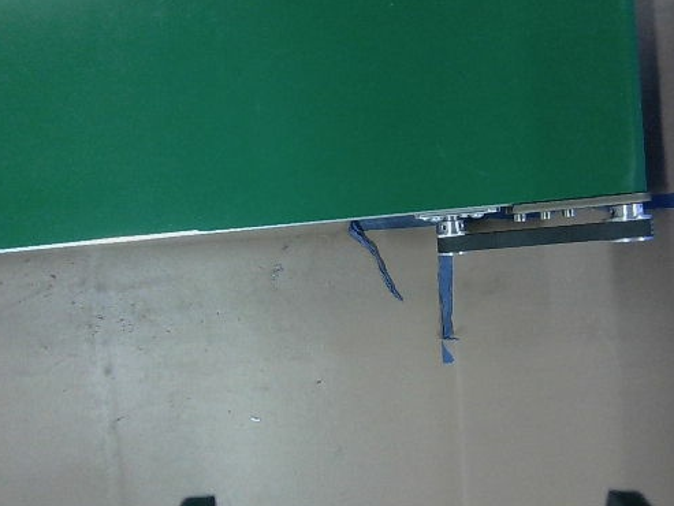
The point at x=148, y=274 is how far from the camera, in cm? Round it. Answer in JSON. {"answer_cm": 46}
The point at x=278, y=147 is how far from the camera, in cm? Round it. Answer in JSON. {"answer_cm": 37}
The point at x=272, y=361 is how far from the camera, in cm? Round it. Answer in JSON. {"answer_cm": 45}
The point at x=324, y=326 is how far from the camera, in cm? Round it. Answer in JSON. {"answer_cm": 45}
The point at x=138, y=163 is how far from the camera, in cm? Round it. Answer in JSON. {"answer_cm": 38}
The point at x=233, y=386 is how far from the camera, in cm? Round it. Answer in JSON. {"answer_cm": 45}
